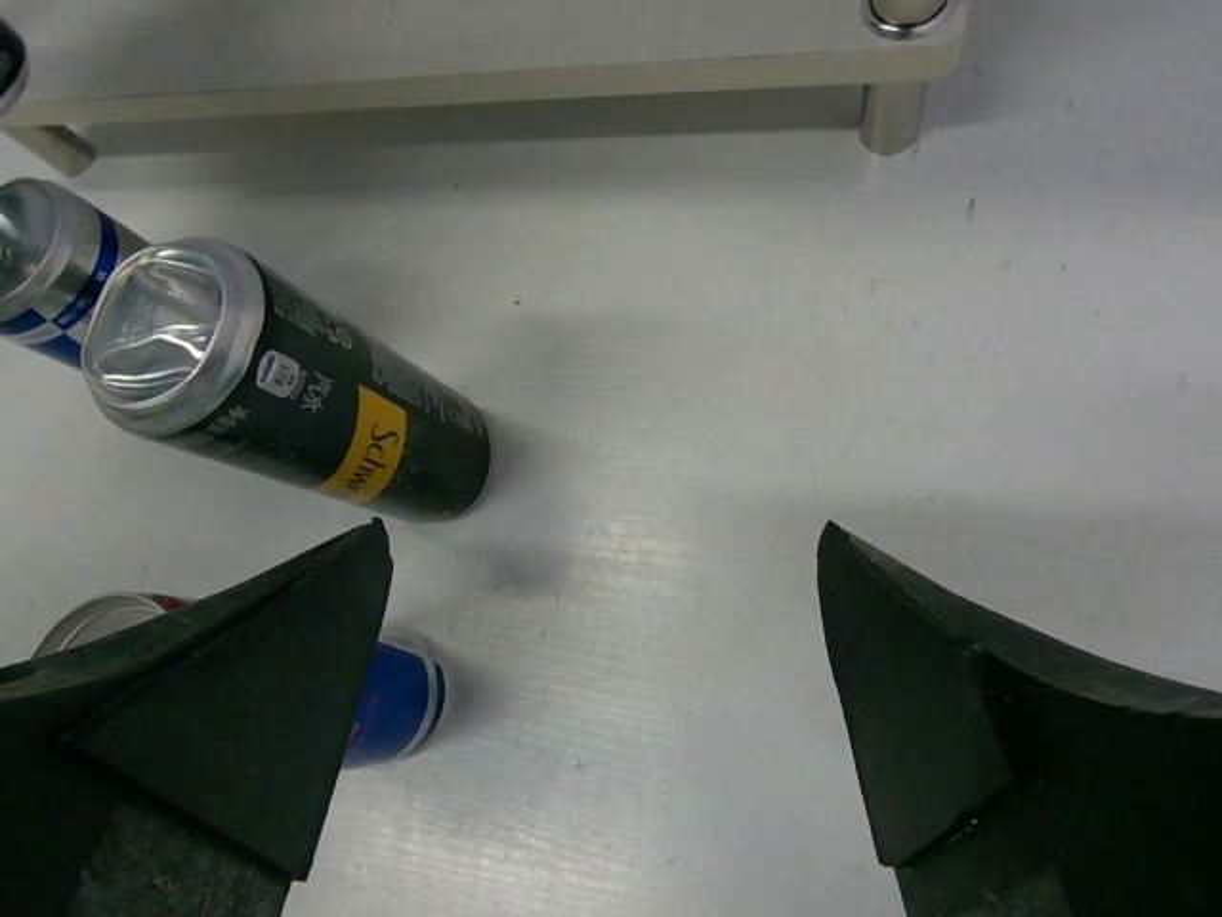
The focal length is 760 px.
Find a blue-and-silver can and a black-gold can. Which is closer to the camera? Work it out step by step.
Blue-and-silver can: pixel (62, 247), depth ~ 23.0 cm
Black-gold can: pixel (210, 358), depth ~ 18.3 cm
Comparison: 18.3 < 23.0
Closer to the camera: black-gold can
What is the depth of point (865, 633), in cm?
11.8
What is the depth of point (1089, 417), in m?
0.268
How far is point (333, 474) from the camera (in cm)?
23.3
